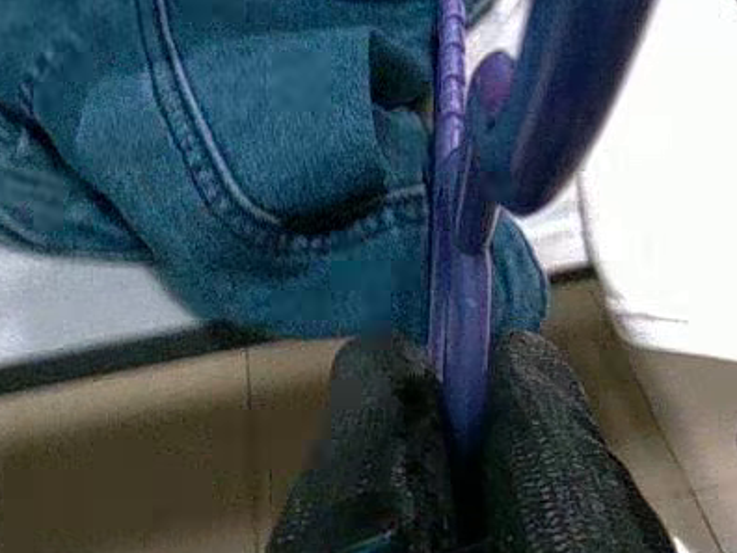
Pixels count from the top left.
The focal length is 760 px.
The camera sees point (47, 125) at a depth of 25.0 centimetres.
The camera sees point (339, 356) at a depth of 8.2 centimetres.
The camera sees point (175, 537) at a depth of 92.5 centimetres.
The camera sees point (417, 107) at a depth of 22.7 centimetres.
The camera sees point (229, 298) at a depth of 20.1 centimetres.
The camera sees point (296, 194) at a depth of 19.0 centimetres.
